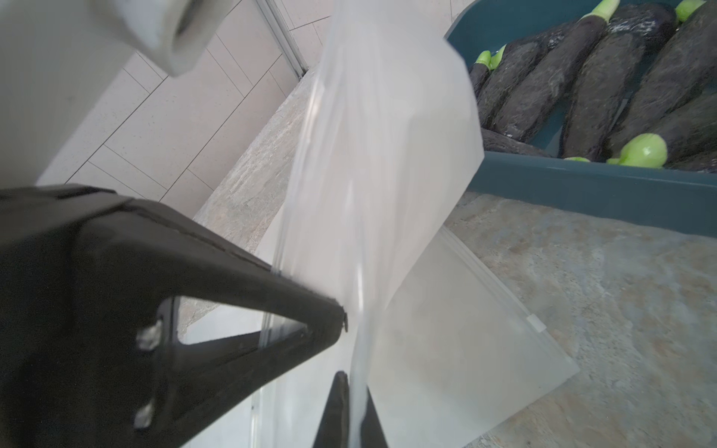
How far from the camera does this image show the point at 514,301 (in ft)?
0.680

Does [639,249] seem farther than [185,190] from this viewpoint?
No

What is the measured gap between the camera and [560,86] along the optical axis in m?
0.241

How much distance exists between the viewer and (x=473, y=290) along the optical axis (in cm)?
22.5

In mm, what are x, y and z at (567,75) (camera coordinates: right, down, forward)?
(211, -144, 241)

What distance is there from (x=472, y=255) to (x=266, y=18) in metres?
0.696

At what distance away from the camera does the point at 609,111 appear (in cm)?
21.0

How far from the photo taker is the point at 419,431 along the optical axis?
19.5cm

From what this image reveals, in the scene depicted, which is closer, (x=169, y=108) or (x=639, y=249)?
(x=639, y=249)

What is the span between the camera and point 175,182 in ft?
1.859

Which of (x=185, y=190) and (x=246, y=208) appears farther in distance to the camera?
(x=185, y=190)

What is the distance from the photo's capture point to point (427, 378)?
0.209 meters

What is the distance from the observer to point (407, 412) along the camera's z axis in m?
0.204

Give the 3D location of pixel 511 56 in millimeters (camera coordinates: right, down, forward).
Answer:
(179, -184, 274)

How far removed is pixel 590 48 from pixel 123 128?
707mm

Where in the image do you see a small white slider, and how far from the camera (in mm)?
(534, 322), 193 mm

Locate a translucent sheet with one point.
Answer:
(379, 174)

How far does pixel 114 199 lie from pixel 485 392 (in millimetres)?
238

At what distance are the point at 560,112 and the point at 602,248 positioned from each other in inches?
5.42
